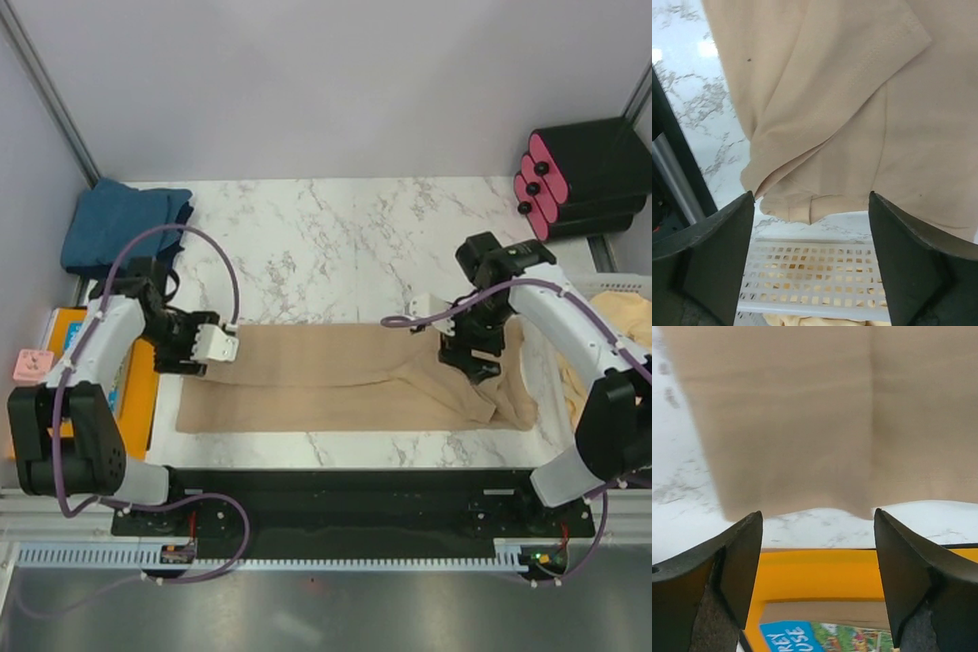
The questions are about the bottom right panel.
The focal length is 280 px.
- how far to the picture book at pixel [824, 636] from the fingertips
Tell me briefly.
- The gap is 178 millimeters.
